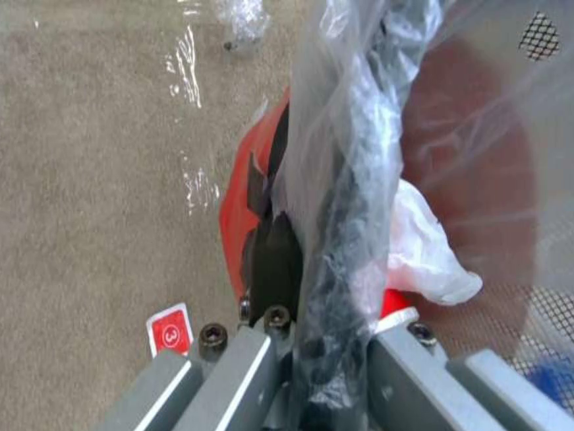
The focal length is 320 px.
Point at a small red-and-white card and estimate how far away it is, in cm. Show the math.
Pixel: (169, 331)
Edge pixels: (148, 336), (190, 327)
Size in the image = sqrt((190 - 148)^2 + (336 - 327)^2) = 43 px
Real size ≈ 5.0 cm
Distance = focal length * real size / size in the image = 320 * 5.0 / 43 = 37.2 cm
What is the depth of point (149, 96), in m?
0.422
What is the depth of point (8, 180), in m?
0.368
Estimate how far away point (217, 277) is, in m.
0.421
